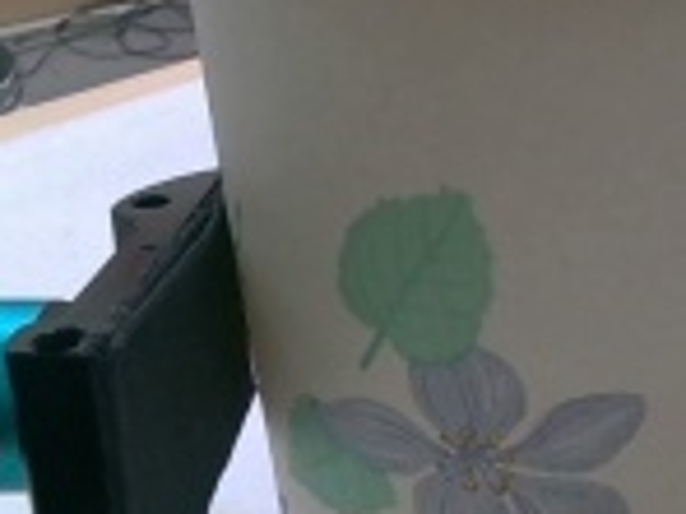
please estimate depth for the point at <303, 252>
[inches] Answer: Maybe 2.9 in.
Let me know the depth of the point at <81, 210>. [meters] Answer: Approximately 0.386 m.
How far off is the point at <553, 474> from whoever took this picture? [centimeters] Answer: About 7.5 cm.
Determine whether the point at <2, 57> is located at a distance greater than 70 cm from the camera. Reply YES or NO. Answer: YES
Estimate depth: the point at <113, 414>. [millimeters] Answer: Looks like 71 mm.
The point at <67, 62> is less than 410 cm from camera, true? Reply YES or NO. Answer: YES
